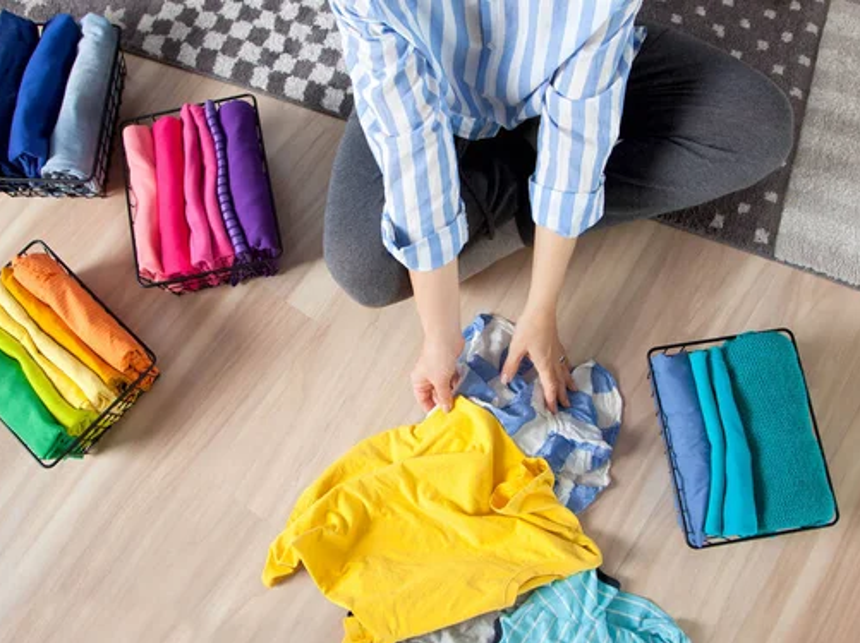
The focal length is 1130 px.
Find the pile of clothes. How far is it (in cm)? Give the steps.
Pixel: (479, 542)
Edges: (304, 494), (689, 642)
Apparent span = sqrt((689 - 304)^2 + (642 - 494)^2) = 412 px
True span: about 64.1 cm
Depth = focal length * true span / apparent span = 1130 * 64.1 / 412 = 175.8 cm
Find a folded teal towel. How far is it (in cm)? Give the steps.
Pixel: (780, 432)
Edges: (754, 333), (802, 527)
Apparent span = sqrt((802 - 754)^2 + (527 - 333)^2) = 200 px
True span: about 30.5 cm
Depth = focal length * true span / apparent span = 1130 * 30.5 / 200 = 172.3 cm
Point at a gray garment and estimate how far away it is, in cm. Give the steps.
Pixel: (646, 168)
Edges: (323, 244), (787, 100)
Apparent span = sqrt((787 - 323)^2 + (244 - 100)^2) = 486 px
True span: about 74.7 cm
Depth = focal length * true span / apparent span = 1130 * 74.7 / 486 = 173.7 cm
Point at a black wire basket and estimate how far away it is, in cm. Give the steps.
Pixel: (105, 415)
Edges: (23, 249), (103, 434)
Apparent span = sqrt((103 - 23)^2 + (434 - 249)^2) = 202 px
True span: about 34.1 cm
Depth = focal length * true span / apparent span = 1130 * 34.1 / 202 = 190.8 cm
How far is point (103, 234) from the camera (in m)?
2.08
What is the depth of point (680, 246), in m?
1.96
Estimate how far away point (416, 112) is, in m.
1.49
